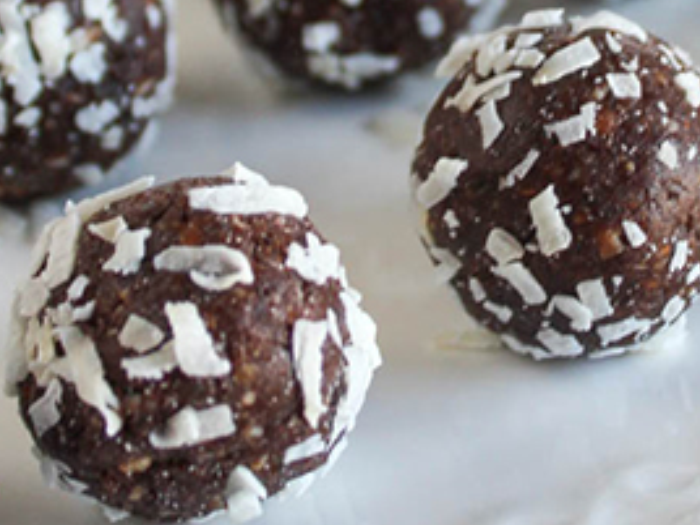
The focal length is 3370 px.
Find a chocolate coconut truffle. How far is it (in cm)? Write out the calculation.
Location: (189, 348)
Opposite edges: (9, 377), (369, 319)
Apparent size = sqrt((369 - 9)^2 + (377 - 319)^2) = 365 px
Physical size ≈ 2.9 cm
Depth = focal length * physical size / apparent size = 3370 * 2.9 / 365 = 26.8 cm
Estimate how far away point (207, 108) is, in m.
0.333
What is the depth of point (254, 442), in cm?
27.0
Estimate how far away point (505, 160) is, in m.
0.285
